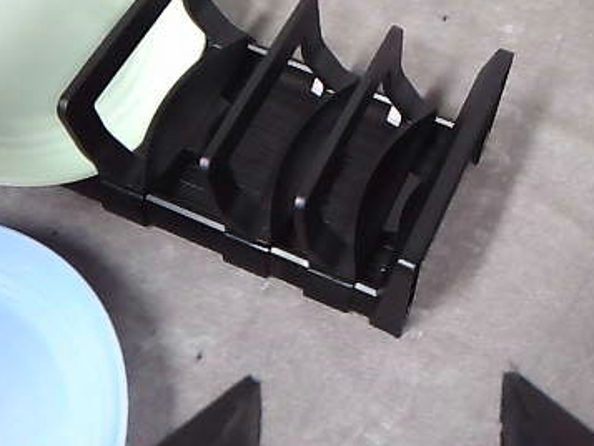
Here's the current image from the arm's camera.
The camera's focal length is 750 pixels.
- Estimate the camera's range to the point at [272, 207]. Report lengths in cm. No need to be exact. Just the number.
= 35
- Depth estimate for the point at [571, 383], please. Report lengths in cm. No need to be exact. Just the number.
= 33
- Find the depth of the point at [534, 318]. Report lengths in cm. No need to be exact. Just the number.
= 35
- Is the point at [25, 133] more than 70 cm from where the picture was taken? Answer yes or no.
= no
